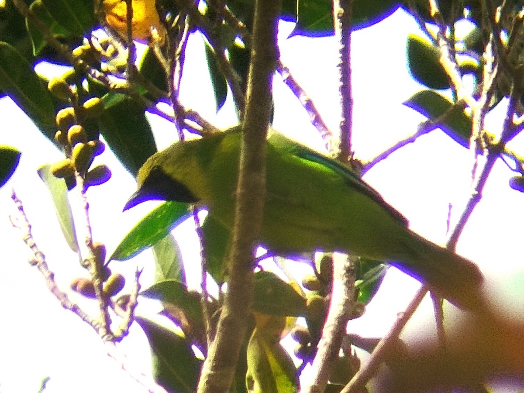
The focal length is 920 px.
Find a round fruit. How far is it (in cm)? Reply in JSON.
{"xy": [81, 157], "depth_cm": 42.6}
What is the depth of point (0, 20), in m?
0.55
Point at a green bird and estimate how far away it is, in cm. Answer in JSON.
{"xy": [307, 208], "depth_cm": 45.9}
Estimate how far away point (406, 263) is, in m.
0.46
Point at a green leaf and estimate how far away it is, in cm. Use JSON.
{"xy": [60, 205], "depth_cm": 47.2}
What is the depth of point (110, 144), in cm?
51.7
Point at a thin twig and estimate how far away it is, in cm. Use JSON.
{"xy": [45, 269], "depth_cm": 41.7}
